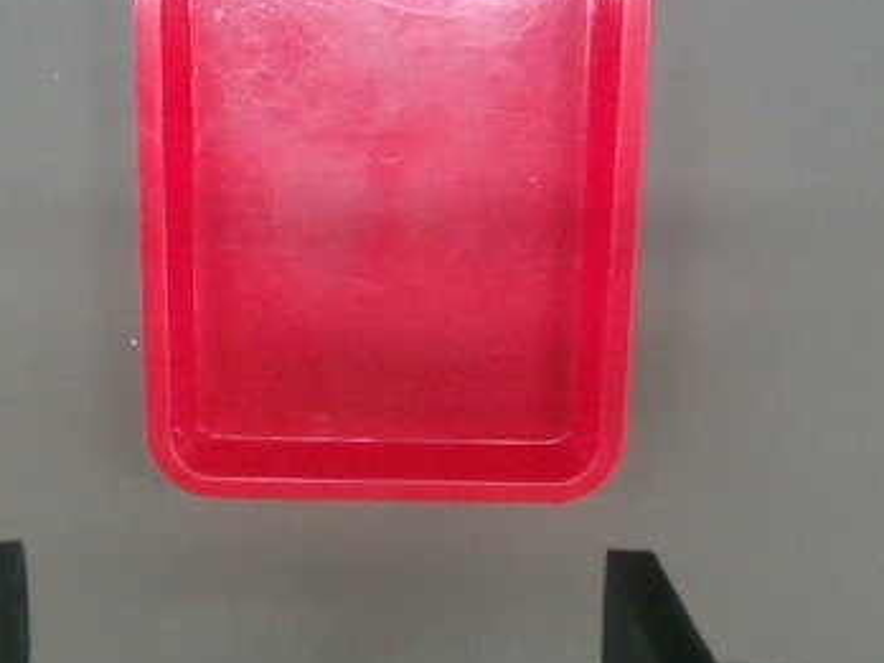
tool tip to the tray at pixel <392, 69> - 39.7 cm
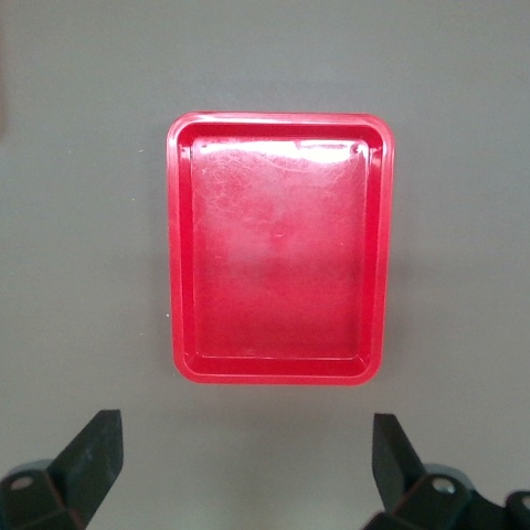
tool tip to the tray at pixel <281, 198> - 39.6 cm
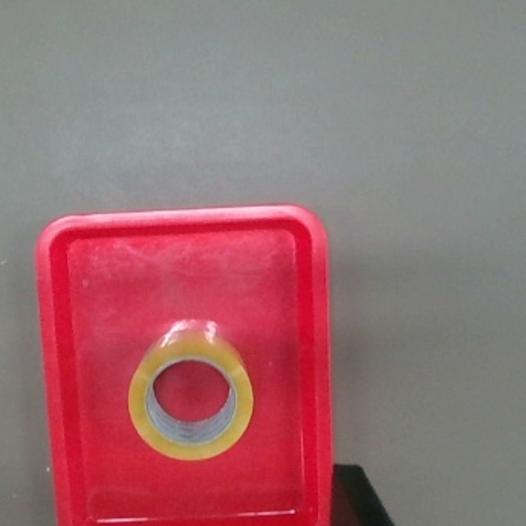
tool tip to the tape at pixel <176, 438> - 39.1 cm
